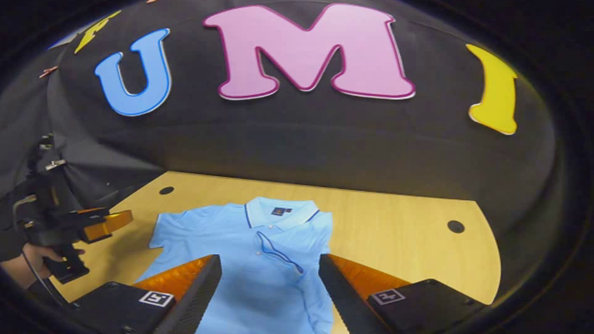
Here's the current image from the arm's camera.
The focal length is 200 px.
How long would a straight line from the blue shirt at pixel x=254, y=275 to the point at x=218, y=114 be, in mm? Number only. 382
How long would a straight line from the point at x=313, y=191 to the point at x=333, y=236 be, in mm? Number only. 186
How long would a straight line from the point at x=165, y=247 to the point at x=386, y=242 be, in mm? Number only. 500
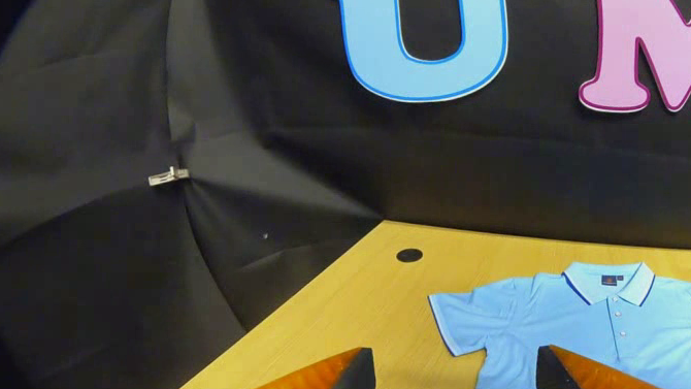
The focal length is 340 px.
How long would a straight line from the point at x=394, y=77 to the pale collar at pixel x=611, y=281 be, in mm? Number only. 577
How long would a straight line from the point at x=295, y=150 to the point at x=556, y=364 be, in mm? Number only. 718
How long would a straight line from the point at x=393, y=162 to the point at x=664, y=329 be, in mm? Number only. 610
